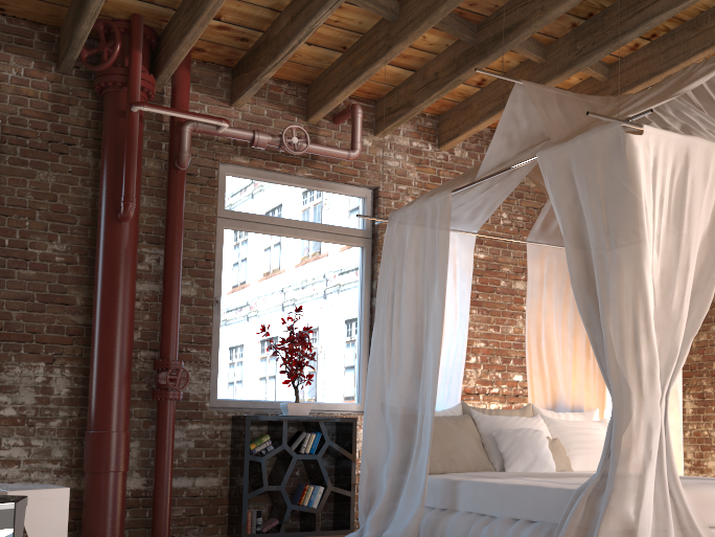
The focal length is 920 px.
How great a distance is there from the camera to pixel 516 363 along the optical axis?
25.6 ft

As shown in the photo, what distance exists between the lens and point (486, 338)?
25.3 ft

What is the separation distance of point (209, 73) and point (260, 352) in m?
2.04

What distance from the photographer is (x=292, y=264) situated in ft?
23.4

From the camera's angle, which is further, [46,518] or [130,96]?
[130,96]

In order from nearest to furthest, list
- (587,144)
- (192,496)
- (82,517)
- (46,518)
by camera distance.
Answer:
1. (46,518)
2. (587,144)
3. (82,517)
4. (192,496)

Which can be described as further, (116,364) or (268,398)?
(268,398)

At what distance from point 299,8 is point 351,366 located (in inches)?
106

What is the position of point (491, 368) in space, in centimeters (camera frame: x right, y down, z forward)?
(113, 84, 769)

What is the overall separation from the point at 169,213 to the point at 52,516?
302cm

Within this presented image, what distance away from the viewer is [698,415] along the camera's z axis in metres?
7.87

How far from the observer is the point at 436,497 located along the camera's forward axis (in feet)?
16.8

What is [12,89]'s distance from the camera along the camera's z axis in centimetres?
637

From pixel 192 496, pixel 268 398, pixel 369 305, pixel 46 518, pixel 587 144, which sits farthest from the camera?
pixel 369 305

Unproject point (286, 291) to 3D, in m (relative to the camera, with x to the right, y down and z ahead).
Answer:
(-0.53, 0.18, 7.08)

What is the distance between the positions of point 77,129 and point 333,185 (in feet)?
6.22

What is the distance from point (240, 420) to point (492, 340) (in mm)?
2372

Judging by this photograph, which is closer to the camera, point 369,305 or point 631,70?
point 631,70

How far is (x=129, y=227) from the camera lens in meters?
6.24

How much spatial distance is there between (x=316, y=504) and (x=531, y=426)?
5.51 ft

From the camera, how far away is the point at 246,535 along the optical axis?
20.5 feet

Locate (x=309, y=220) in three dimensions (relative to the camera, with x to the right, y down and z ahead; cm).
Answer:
(-36, -36, 726)

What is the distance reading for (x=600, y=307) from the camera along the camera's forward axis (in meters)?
4.02
